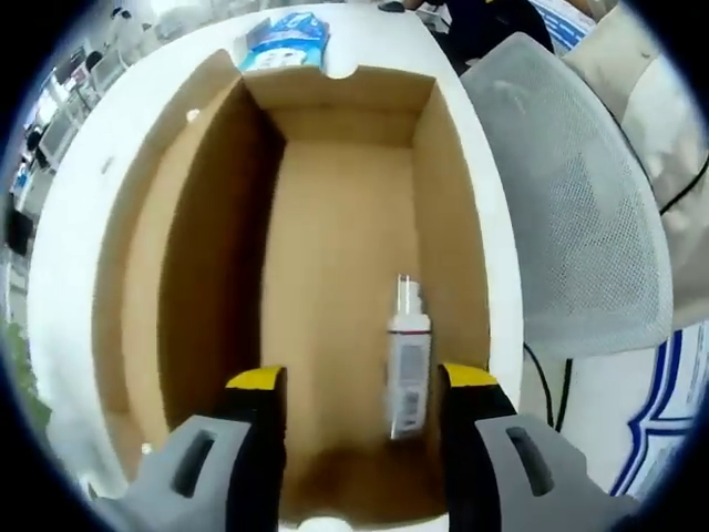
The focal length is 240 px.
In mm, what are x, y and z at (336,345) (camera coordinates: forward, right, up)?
(166, -20, -60)

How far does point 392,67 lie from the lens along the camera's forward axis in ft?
0.415

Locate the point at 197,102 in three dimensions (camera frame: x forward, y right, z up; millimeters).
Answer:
(133, -151, 147)

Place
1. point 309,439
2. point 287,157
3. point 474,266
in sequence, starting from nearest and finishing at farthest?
point 474,266 < point 309,439 < point 287,157

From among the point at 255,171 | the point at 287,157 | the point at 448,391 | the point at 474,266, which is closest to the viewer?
the point at 448,391

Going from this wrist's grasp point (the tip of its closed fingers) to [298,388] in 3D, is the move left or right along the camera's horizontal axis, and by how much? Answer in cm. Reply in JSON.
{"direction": "left", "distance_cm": 4.6}

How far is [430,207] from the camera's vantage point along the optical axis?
164 mm

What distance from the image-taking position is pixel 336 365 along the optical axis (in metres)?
0.162

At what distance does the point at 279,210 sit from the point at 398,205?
102 millimetres

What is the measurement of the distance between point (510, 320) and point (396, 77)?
0.231m

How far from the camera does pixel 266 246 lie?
0.177 meters

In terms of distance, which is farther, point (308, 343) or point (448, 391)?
point (308, 343)

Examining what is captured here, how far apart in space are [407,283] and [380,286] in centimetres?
2.8

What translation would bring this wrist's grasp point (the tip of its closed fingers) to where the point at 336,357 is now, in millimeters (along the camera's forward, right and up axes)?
(39, -18, -19)

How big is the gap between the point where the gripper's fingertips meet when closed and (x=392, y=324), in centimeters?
3.4

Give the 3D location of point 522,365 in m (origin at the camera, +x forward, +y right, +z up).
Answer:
(0.180, 0.160, -0.102)

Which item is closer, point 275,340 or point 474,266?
point 474,266

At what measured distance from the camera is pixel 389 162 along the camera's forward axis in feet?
0.685

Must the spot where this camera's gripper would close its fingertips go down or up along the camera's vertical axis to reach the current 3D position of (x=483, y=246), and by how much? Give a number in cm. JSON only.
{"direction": "up", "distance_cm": 5.9}

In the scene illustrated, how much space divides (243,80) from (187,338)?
0.600 ft

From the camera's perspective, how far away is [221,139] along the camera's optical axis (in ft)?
0.388

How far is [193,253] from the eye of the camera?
0.348ft

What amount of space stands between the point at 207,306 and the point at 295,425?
112 mm

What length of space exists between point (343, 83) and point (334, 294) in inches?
6.48

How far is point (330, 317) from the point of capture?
170 mm

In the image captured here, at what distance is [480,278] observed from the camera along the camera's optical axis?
3.93 inches

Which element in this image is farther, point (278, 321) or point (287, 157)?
point (287, 157)
